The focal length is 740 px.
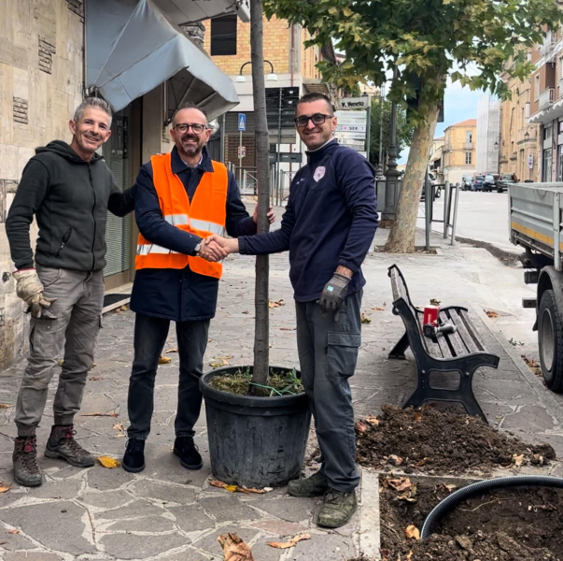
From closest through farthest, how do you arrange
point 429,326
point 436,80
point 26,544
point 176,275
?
point 26,544 → point 176,275 → point 429,326 → point 436,80

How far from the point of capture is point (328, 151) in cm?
369

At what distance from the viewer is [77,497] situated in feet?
12.7

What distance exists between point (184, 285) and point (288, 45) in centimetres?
3211

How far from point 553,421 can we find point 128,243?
278 inches

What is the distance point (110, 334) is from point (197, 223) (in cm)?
412

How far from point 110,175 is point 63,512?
189cm

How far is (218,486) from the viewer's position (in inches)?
159

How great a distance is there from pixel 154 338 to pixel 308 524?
133cm

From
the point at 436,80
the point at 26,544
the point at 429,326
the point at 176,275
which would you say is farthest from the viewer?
the point at 436,80

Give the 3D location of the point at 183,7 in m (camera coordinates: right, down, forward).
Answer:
(-1.29, -3.58, 9.75)

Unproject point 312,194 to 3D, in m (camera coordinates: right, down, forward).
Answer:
(0.15, -0.43, 3.67)

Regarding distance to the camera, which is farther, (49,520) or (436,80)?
(436,80)

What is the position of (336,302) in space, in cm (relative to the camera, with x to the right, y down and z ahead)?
(26, 10, 345)

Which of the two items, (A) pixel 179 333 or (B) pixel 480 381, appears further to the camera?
(B) pixel 480 381

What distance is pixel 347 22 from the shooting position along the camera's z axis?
45.3 ft

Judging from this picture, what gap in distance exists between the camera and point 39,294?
3.81 metres

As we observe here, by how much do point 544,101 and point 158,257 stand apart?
54.7m

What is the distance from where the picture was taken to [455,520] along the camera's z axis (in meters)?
3.75

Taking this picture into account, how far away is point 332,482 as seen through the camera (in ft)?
12.2

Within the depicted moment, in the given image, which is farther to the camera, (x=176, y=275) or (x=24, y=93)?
(x=24, y=93)

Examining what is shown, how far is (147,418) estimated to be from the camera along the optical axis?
4.23 meters

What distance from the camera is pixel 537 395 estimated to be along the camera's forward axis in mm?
5961
